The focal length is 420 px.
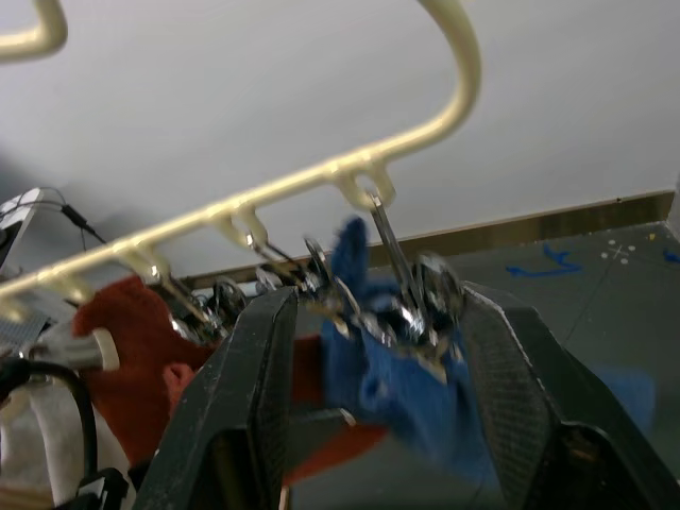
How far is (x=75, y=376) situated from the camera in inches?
7.18

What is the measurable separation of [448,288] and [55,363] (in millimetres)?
172

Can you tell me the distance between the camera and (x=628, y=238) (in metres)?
0.946

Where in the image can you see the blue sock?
(403, 377)

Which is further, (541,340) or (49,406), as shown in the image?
(49,406)

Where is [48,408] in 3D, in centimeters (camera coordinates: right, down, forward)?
(-13.6, 7.2, 19.2)

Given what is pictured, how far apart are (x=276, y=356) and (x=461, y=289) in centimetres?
4.8

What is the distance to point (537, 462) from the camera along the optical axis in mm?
65

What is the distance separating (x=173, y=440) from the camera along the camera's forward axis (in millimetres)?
62

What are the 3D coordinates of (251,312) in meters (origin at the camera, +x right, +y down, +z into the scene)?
(-0.018, 0.012, 0.086)

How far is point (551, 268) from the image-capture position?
97.1 cm

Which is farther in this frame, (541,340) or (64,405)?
(64,405)

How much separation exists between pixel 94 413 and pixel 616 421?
0.207 m

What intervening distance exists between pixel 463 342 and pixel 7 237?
1077mm

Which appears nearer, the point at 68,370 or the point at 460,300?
the point at 460,300

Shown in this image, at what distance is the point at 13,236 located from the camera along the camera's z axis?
88.3 cm

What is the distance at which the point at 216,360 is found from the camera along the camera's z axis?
0.075 metres

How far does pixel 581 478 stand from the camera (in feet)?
0.204
